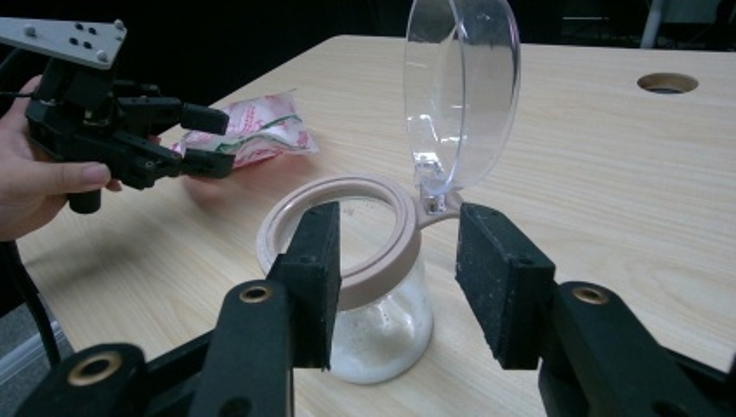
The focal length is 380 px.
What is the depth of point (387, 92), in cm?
49.1
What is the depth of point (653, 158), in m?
0.303
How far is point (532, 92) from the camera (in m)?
0.418
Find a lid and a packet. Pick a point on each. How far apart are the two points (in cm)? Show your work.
Lid: at (464, 77), depth ≈ 10.9 cm
Packet: at (266, 134), depth ≈ 32.6 cm
Gap in the image plane ≈ 11.8 cm
Depth gap = 32.6 - 10.9 = 21.7 cm
Total distance = sqrt(gap in the image plane^2 + depth gap^2) = sqrt(11.8^2 + 21.7^2) = 24.7 cm
